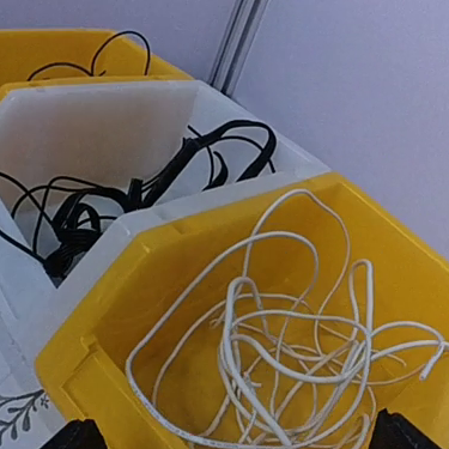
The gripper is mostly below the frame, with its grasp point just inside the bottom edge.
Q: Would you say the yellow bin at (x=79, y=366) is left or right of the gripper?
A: Left.
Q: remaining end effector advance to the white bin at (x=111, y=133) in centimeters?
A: 17.8 centimeters.
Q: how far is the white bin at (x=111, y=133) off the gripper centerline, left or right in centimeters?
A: Left by 7.2 centimeters.
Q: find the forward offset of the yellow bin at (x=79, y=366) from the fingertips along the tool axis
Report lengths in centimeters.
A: 3.3 centimeters.
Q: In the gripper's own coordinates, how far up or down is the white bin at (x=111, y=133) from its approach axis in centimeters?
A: Up by 4.1 centimeters.
